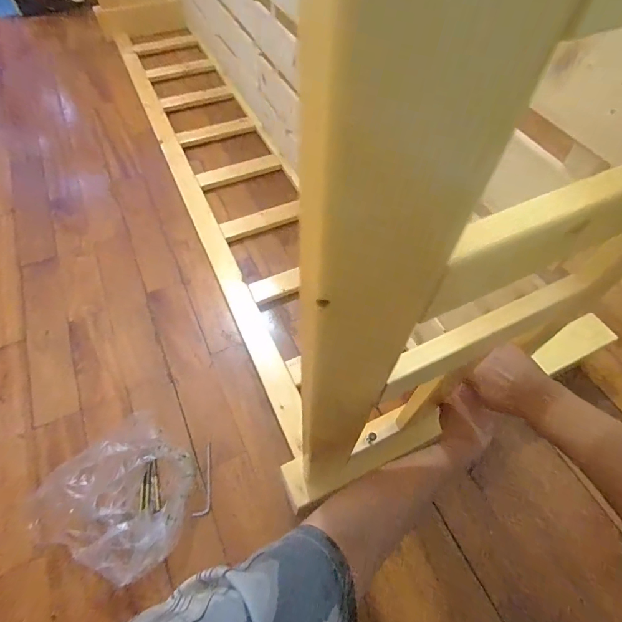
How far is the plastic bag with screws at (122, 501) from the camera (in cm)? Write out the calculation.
Edges: (148, 418), (39, 541)
Physical size ≈ 26.9 cm
Apparent size = √((148 - 39)² + (541 - 418)²) = 164 px
Focal length ≈ 370 px
Distance from the camera = focal length · physical size / apparent size = 370 · 26.9 / 164 = 60.7 cm
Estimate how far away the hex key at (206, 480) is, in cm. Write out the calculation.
Edges: (210, 443), (195, 518)
Physical size ≈ 14.1 cm
Apparent size = √((210 - 195)² + (518 - 443)²) = 76 px
Distance from the camera = focal length · physical size / apparent size = 370 · 14.1 / 76 = 68.6 cm
